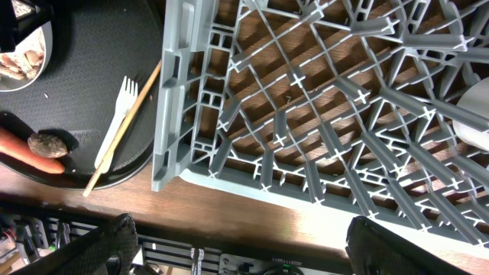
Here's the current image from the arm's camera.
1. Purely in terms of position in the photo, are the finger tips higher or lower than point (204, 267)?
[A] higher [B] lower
[A] higher
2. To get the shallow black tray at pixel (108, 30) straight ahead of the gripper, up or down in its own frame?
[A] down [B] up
[B] up
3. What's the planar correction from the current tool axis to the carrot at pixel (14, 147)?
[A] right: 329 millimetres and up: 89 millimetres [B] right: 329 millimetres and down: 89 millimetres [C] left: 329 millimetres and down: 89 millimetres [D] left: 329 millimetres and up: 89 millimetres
[C] left: 329 millimetres and down: 89 millimetres
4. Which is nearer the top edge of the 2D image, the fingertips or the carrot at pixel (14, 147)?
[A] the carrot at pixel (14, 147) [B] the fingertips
[A] the carrot at pixel (14, 147)
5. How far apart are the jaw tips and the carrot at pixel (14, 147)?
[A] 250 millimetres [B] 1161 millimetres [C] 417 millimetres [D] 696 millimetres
[C] 417 millimetres
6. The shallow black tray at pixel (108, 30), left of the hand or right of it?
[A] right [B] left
[B] left
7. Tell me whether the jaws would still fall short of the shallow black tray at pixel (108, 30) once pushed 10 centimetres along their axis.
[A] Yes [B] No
[A] Yes
